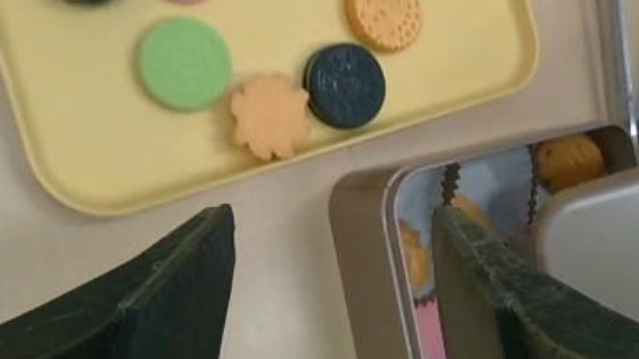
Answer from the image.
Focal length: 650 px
[request] Which way should the camera turn, left or right, for the green cookie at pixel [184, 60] to still be visible after whatever is at the centre of the current view has left the frame?
[reply] Left.
[request] The green cookie would end up on which side, right or left, if the picture were turned through 360°?
[reply] Left.
